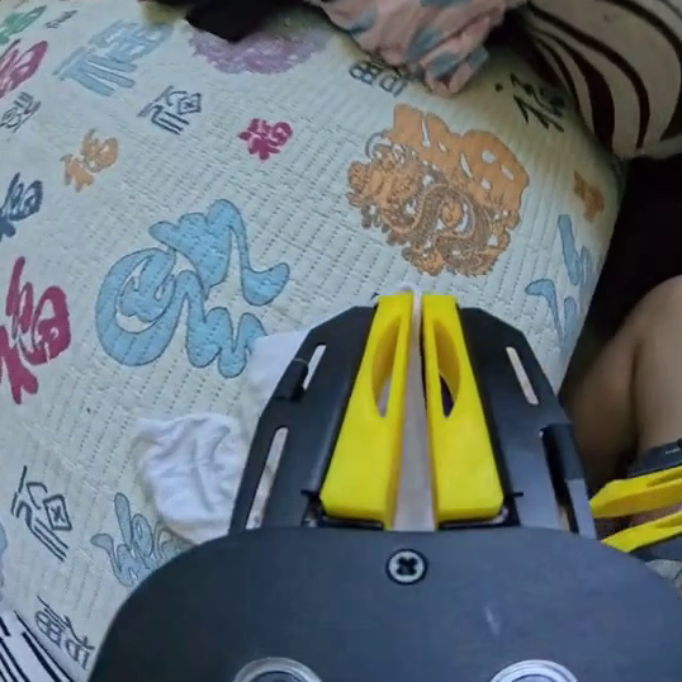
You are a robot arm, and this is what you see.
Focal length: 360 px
Tell me the distance from the camera to point 408,43. (Unit: millimetres) Digits only. Answer: 370
I'd like the distance from the camera to point 128,123. (Unit: millimetres) Digits only. Answer: 356
How far is it from point 476,93 over to point 399,185 in millimetres? Digits only. Answer: 223
Could you check which is nearer to the camera, point 208,363 or point 476,93? Answer: point 208,363
Find out if point 260,219 is farther than 630 mm from the camera
Reply YES or NO. Answer: NO
